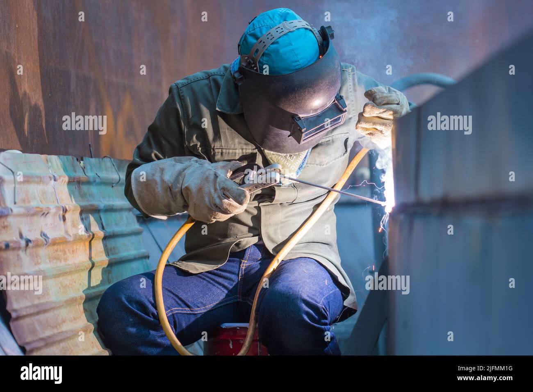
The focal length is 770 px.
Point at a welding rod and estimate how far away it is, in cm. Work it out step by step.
Location: (335, 190)
Endpoints: (279, 175), (385, 203)
Apparent size = sqrt((385 - 279)**2 + (203 - 175)**2) = 110 px
Physical size ~ 26.3 cm
Distance = focal length * physical size / apparent size = 770 * 26.3 / 110 = 184.1 cm
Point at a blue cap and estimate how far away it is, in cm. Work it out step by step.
Location: (283, 46)
Endpoints: (247, 27), (316, 60)
Apparent size = sqrt((316 - 247)**2 + (60 - 27)**2) = 76 px
Physical size ~ 17.2 cm
Distance = focal length * physical size / apparent size = 770 * 17.2 / 76 = 174.3 cm
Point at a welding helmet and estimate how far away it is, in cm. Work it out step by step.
Location: (291, 94)
Endpoints: (282, 152), (303, 20)
Apparent size = sqrt((303 - 282)**2 + (152 - 20)**2) = 134 px
Physical size ~ 30.5 cm
Distance = focal length * physical size / apparent size = 770 * 30.5 / 134 = 175.3 cm
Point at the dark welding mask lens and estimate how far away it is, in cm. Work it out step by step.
Location: (319, 121)
Endpoints: (292, 136), (345, 106)
Apparent size = sqrt((345 - 292)**2 + (136 - 106)**2) = 61 px
Physical size ~ 14.0 cm
Distance = focal length * physical size / apparent size = 770 * 14.0 / 61 = 176.7 cm
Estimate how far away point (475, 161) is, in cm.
135.4
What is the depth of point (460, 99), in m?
1.391
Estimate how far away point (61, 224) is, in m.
1.954
